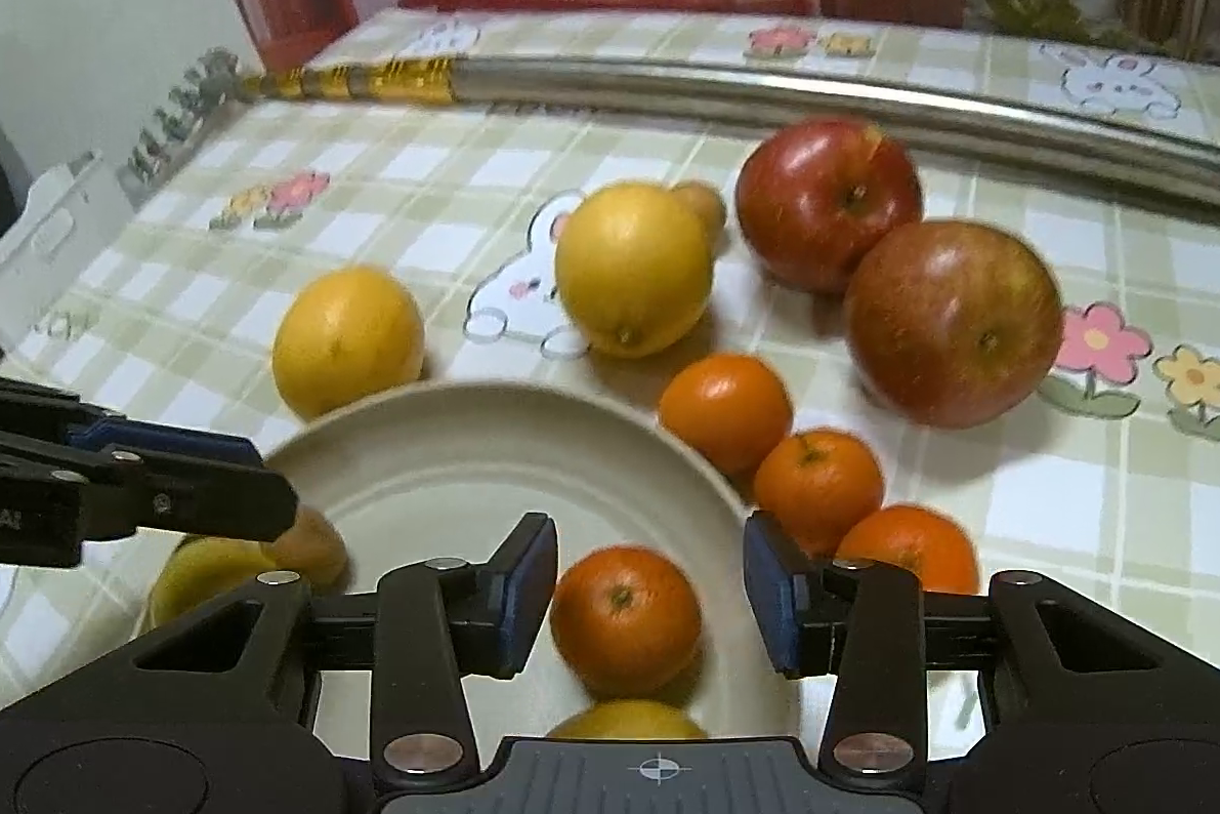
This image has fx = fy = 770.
the lemon located at (x=631, y=259) grip opening: 5.1 cm.
estimated 3D distance, the red apple located at (x=825, y=190) to the small orange fruit located at (x=727, y=408): 8.3 cm.
the lemon located at (x=631, y=259) z distance from camera: 23.9 cm.
